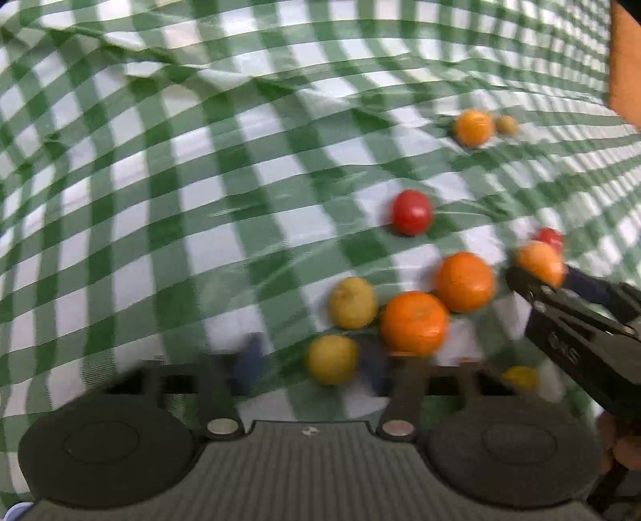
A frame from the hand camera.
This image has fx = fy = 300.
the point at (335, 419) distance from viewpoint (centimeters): 14
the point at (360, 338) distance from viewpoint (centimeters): 16
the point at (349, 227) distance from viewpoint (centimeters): 19
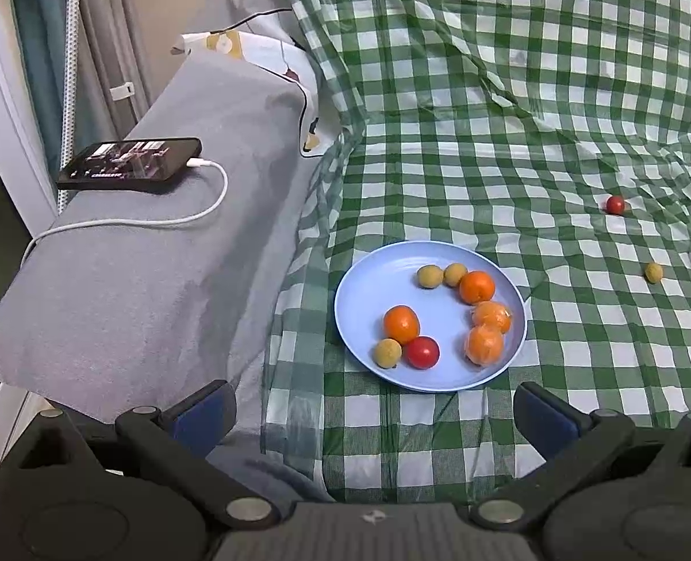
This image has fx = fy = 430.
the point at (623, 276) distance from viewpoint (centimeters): 47
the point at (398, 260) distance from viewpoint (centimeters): 49
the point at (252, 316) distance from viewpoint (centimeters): 45
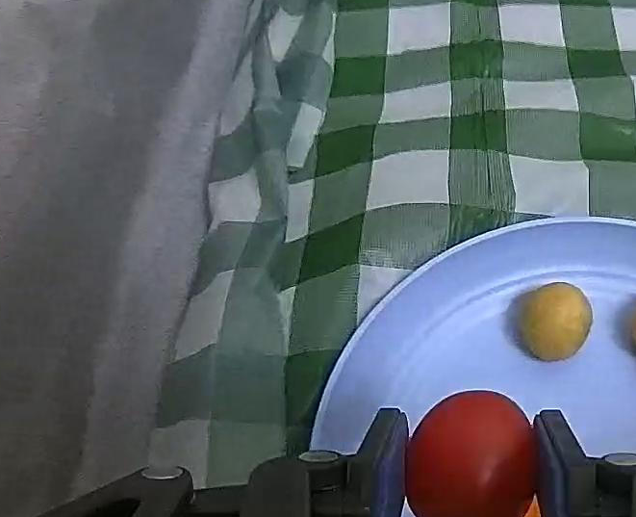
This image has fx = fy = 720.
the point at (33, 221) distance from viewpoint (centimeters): 24
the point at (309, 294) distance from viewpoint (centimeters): 27
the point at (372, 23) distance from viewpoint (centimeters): 36
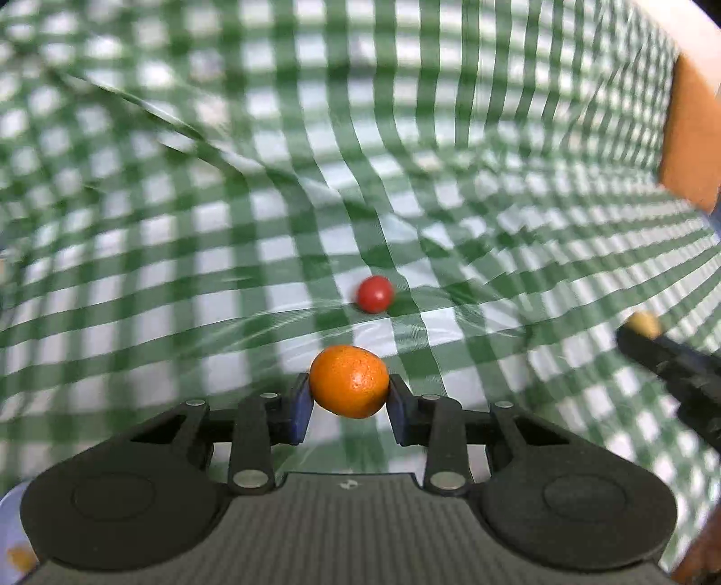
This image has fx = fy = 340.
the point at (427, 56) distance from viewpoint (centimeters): 34
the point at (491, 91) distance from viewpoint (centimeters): 38
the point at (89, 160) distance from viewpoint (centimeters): 28
